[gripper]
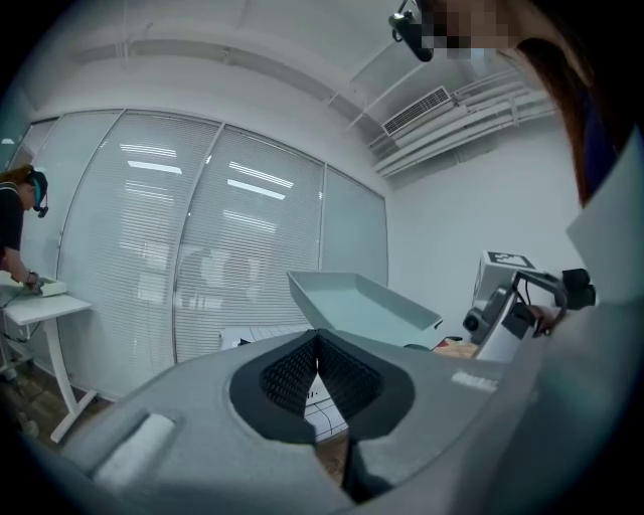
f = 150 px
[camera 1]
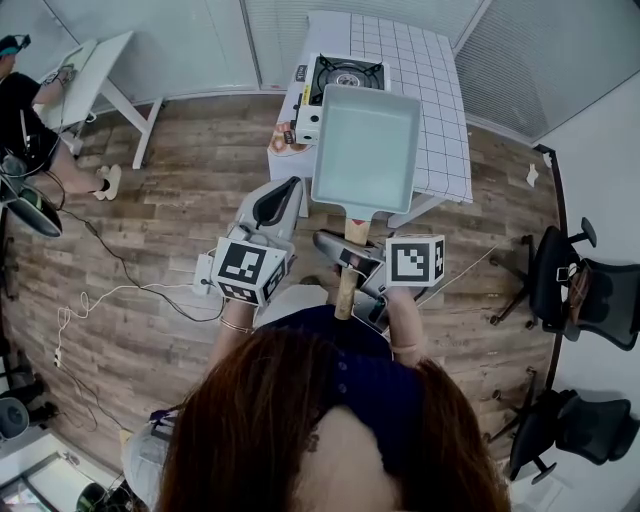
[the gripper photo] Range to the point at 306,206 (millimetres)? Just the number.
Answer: 1328
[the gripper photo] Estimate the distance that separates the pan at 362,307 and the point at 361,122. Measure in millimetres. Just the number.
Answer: 2850
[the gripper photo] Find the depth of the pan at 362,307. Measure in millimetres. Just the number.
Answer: 255
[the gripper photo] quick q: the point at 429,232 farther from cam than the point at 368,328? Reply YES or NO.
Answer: YES
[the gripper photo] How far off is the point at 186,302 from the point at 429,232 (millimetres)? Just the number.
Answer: 2447
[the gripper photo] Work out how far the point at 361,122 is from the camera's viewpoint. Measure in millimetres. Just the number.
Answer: 1933
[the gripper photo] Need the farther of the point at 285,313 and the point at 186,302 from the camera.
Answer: point at 285,313
